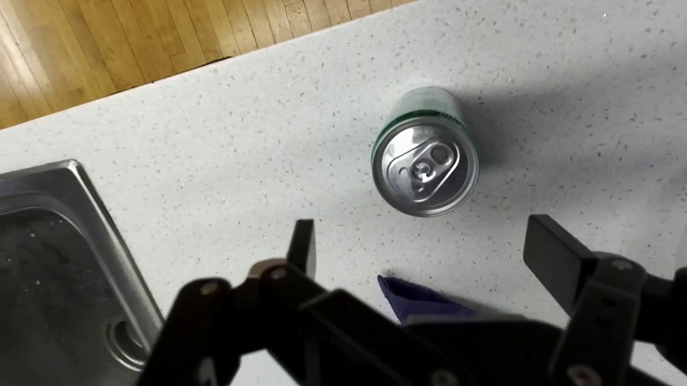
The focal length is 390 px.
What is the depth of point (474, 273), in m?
0.33
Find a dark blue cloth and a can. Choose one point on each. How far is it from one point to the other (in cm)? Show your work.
Dark blue cloth: at (414, 299), depth ≈ 34.4 cm
Can: at (425, 161), depth ≈ 18.6 cm
Difference across the image ≈ 11.2 cm
Depth difference = 34.4 - 18.6 = 15.8 cm
Total distance = √(difference across the image² + depth difference²) = √(11.2² + 15.8²) = 19.4 cm
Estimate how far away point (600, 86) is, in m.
0.26
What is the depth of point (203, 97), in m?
0.32
